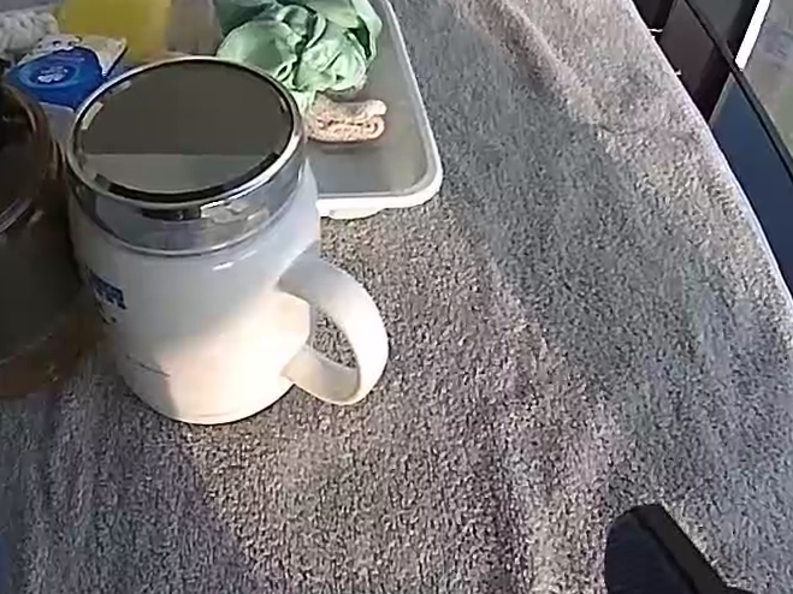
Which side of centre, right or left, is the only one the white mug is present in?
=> Left
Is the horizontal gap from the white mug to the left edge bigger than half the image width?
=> No
